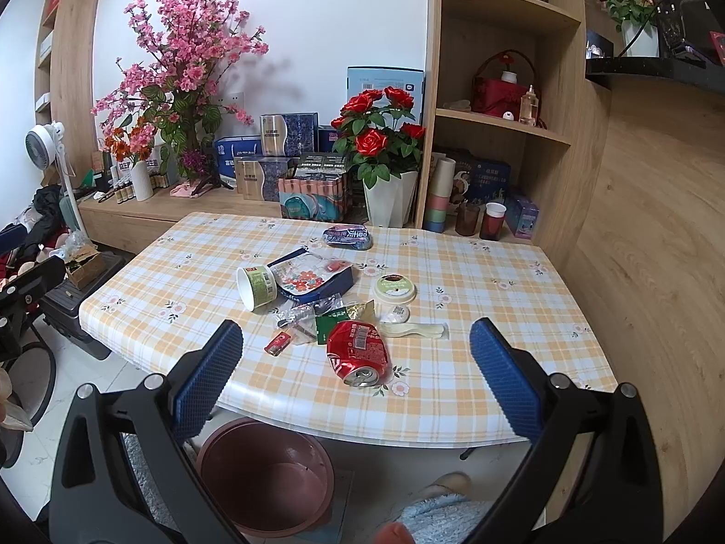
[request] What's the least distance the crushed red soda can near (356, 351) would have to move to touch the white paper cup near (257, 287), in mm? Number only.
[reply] 151
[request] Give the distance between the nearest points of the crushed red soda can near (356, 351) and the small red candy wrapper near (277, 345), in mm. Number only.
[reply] 78
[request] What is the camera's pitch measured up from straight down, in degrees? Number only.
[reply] 53
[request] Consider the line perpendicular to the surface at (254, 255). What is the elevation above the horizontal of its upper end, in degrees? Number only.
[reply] 90
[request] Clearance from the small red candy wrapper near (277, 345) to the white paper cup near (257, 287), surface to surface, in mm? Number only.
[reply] 67
